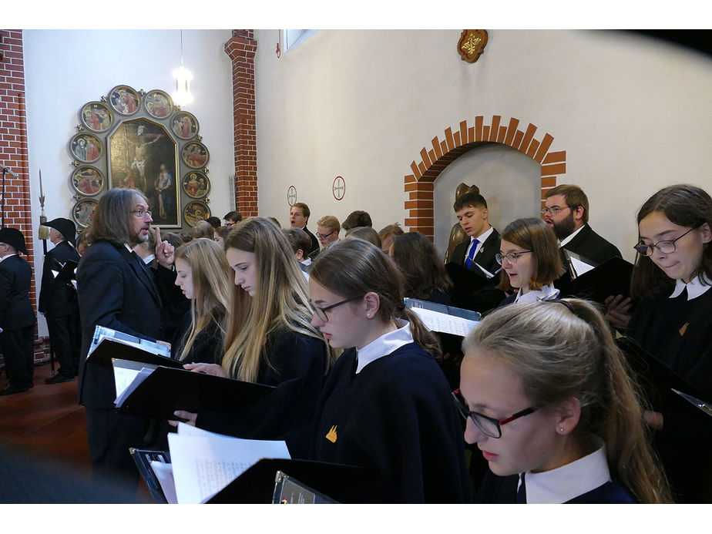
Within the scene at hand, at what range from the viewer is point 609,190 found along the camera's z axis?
420 centimetres

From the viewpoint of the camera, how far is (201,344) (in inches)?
97.5

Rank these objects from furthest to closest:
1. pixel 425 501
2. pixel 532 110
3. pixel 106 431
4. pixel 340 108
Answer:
1. pixel 340 108
2. pixel 532 110
3. pixel 106 431
4. pixel 425 501

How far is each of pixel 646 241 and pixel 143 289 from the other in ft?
7.81

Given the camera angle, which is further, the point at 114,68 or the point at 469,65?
the point at 114,68

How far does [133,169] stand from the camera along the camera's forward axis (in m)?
9.30

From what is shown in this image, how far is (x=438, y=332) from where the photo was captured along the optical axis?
94.8 inches

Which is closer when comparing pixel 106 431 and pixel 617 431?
pixel 617 431

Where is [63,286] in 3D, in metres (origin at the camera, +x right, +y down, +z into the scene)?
(-3.51, 0.23, 6.72)

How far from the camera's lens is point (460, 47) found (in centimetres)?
544

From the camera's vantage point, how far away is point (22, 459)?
4203 millimetres

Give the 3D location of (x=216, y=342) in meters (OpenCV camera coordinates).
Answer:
(-0.62, 0.33, 2.47)

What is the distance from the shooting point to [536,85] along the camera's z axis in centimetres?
477

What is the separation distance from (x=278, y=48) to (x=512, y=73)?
5315mm

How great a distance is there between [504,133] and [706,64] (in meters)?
1.79

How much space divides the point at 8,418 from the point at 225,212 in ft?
18.5

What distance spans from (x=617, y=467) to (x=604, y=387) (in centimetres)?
16

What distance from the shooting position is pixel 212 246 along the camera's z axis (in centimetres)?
280

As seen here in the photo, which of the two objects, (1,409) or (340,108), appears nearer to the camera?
(1,409)

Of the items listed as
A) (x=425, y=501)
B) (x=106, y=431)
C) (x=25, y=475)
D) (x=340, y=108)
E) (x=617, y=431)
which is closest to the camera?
(x=617, y=431)

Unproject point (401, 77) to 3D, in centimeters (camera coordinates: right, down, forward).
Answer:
(53, -218, 643)

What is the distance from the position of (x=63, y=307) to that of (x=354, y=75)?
4618 millimetres

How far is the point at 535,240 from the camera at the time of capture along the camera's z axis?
2.63 meters
